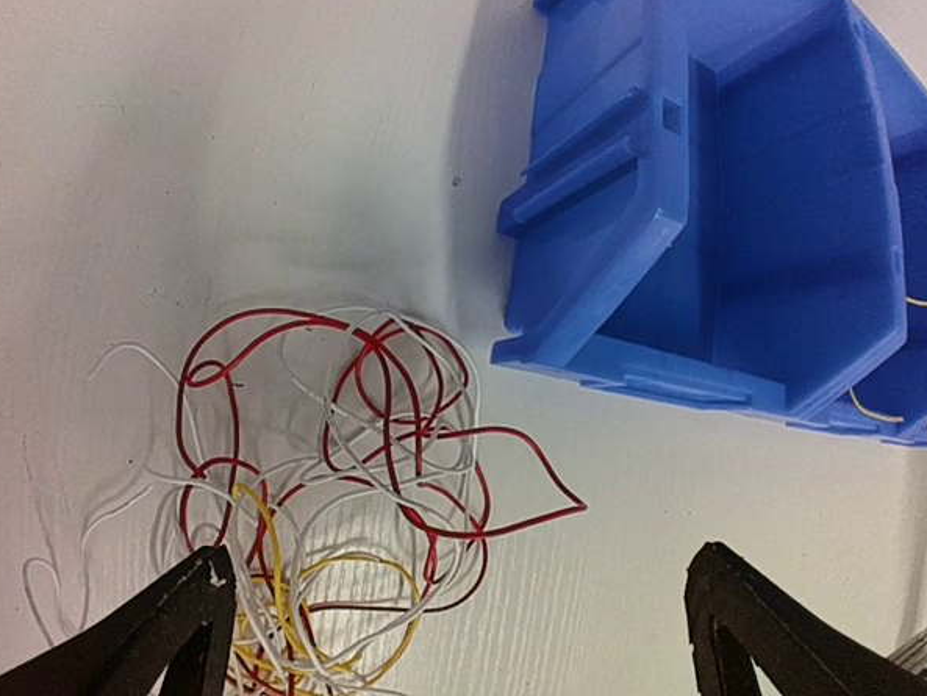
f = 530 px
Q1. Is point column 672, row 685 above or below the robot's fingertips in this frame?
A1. Below

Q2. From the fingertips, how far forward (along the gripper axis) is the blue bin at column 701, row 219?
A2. Approximately 0.214 m

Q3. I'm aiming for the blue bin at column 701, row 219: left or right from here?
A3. Right

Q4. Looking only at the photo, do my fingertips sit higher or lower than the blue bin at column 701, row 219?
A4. Lower

